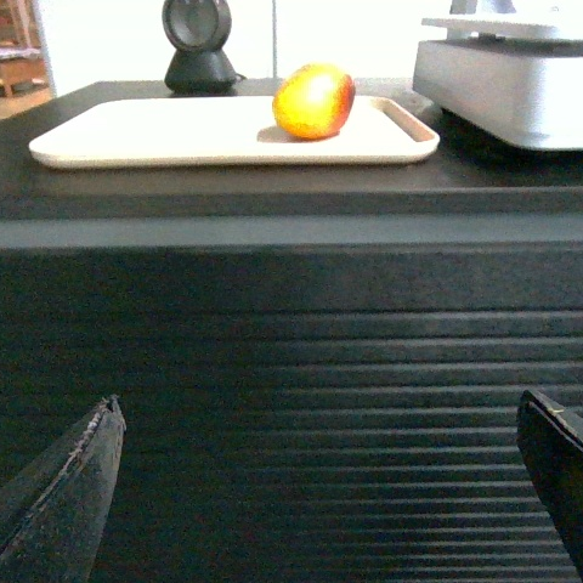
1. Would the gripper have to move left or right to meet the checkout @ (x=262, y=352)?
left
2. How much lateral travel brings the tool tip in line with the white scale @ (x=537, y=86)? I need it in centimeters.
right: 15.6 centimeters
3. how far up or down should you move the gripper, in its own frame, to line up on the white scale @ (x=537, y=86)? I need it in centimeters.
up: 3.2 centimeters
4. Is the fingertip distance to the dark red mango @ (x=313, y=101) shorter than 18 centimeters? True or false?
false
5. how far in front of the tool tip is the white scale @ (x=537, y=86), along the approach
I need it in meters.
0.250 meters
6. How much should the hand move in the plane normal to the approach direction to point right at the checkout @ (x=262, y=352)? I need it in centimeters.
left: 1.4 centimeters and down: 14.2 centimeters
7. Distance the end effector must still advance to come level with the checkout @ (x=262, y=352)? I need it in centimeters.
21.2 centimeters
